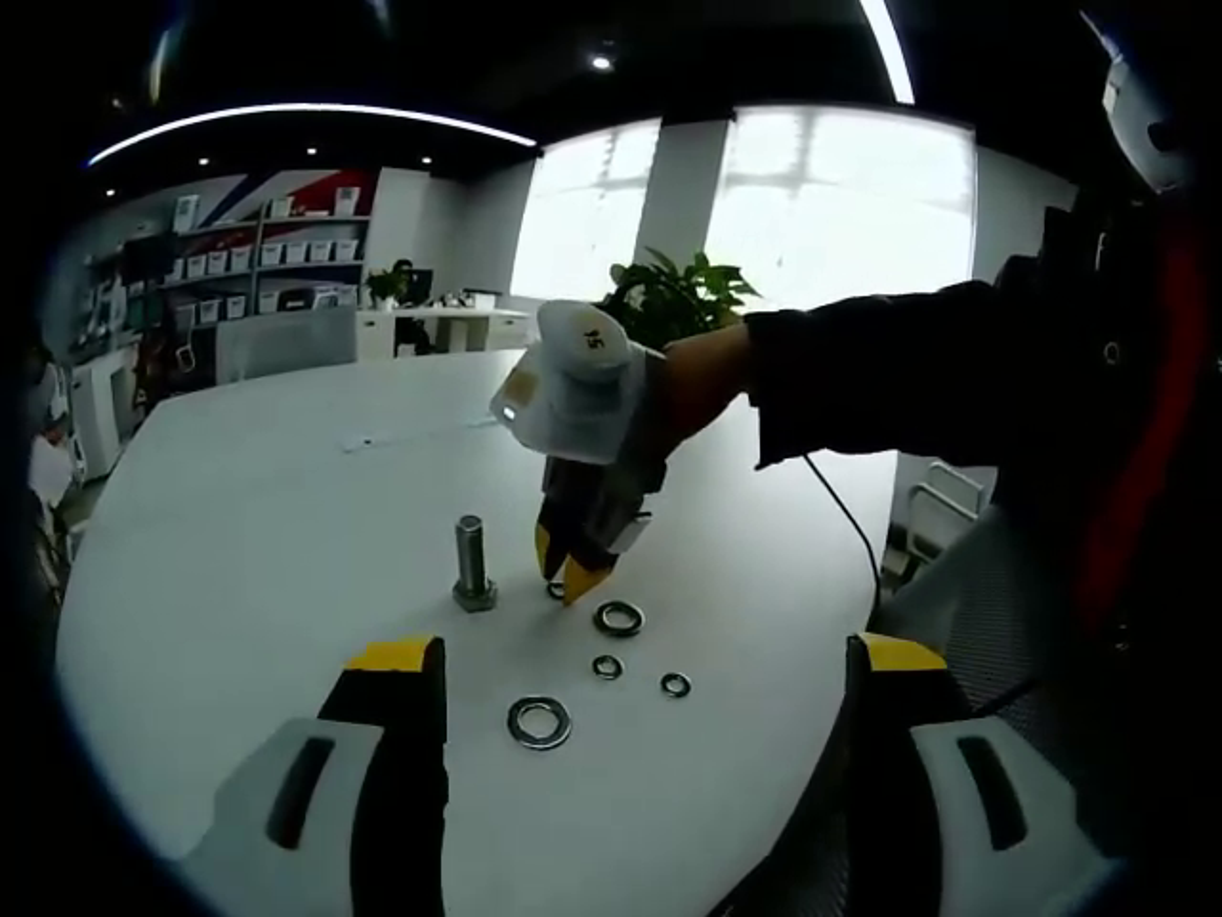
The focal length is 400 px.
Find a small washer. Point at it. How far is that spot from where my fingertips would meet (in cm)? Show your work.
Where the fingertips would meet: at (645, 656), depth ≈ 11.6 cm
Small washer: at (613, 606), depth ≈ 28.7 cm
Forward = object depth - fingertip depth = 28.7 - 11.6 = 17.1 cm
Right of the fingertips ≈ -1.9 cm
Down from the fingertips ≈ 4.5 cm
Distance = √(forward² + right² + down²) = √(17.1² + (-1.9)² + 4.5²) = 17.8 cm
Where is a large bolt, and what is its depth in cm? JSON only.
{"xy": [472, 591], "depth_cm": 25.3}
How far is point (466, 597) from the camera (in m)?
0.252
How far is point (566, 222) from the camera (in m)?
3.382
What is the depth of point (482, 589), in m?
0.256
